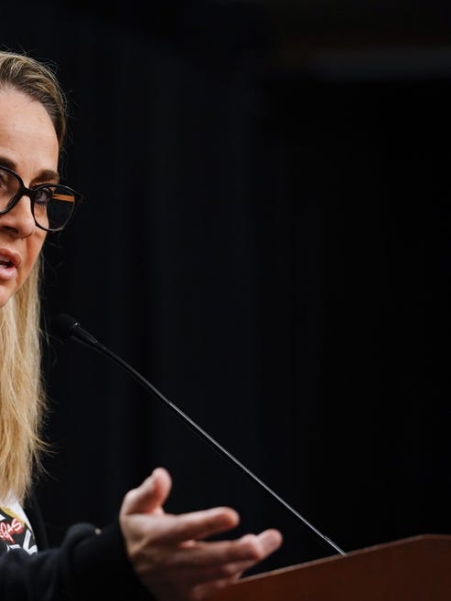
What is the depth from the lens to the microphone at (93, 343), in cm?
691.0
